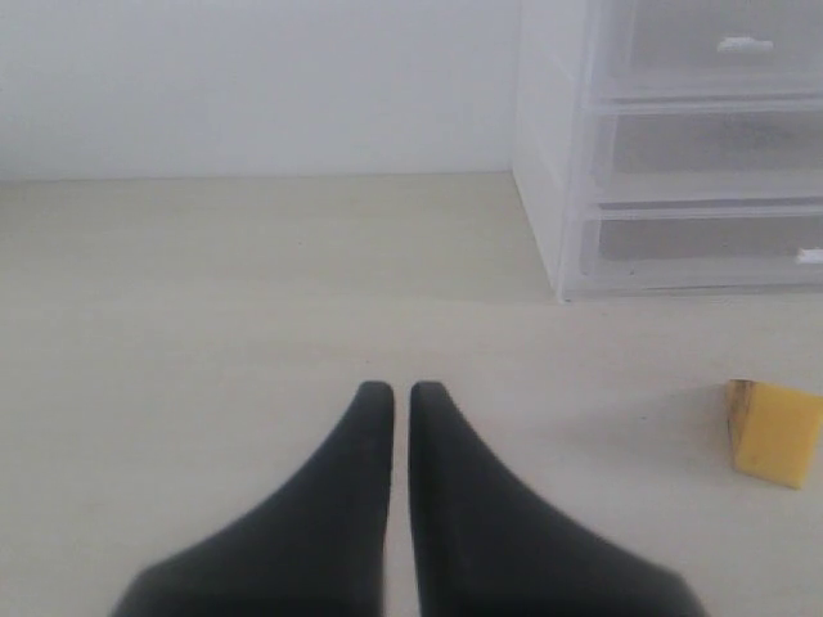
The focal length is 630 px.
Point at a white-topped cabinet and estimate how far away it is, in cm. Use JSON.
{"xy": [553, 193], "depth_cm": 48.2}
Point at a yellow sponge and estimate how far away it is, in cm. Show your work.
Position in the image: (774, 433)
Opposite edges: (758, 477), (779, 385)
Size in pixels = sqrt((779 - 758)^2 + (477 - 385)^2) = 94 px
Actual size: about 5.0 cm
Depth = focal length * actual size / size in pixels = 630 * 5.0 / 94 = 33.5 cm
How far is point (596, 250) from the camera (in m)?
0.461
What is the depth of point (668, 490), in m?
0.331
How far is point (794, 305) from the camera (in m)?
0.463
